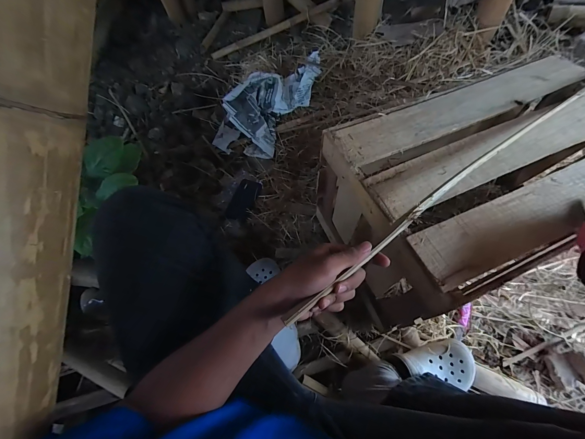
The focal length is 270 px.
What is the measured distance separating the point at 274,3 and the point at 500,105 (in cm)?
123.5

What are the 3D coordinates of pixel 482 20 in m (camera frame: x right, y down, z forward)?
(0.724, -0.757, 1.024)

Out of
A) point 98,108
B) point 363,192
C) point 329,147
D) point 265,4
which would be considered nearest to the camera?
point 363,192

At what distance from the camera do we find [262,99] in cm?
102.6

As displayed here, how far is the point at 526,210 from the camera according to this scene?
431 millimetres

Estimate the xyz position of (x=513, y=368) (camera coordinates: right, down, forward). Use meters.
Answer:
(0.585, 0.394, 0.714)

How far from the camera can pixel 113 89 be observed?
4.112 feet

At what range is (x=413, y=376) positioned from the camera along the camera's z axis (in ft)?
1.810

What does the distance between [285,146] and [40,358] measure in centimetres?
93.0

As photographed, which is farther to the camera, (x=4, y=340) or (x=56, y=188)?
(x=4, y=340)

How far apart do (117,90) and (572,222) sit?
163.1 centimetres

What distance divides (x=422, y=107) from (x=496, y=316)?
0.632 metres

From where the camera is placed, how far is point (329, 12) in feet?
4.989

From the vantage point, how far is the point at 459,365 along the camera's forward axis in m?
0.589

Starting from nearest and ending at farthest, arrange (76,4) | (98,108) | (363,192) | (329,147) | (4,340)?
(76,4) < (4,340) < (363,192) < (329,147) < (98,108)

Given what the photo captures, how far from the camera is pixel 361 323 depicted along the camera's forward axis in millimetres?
718

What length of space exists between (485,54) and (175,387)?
4.665 ft

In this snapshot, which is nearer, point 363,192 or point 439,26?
point 363,192

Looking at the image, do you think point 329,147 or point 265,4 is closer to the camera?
point 329,147

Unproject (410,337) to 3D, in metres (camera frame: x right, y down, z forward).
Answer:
(0.296, 0.296, 0.674)

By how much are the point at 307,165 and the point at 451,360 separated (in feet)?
2.413

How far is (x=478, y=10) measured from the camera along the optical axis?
1024mm

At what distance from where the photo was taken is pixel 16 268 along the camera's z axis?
23.5 centimetres
